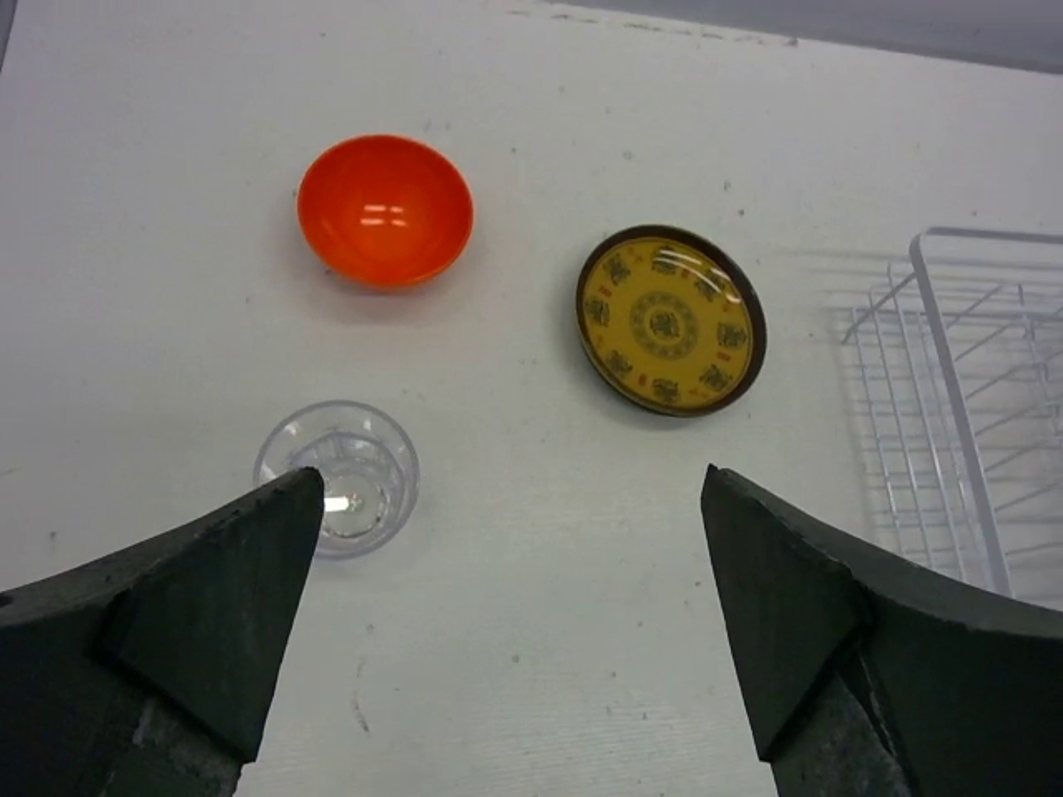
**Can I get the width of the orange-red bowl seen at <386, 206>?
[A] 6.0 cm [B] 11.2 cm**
B

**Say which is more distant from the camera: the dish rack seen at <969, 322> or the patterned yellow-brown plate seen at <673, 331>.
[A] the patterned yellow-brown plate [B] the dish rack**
B

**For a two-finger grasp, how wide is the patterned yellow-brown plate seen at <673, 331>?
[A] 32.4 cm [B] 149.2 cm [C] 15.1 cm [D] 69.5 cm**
C

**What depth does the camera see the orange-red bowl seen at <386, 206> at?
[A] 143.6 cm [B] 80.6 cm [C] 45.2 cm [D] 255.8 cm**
C

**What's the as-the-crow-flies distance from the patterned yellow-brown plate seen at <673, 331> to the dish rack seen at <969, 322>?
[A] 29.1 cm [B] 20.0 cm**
A

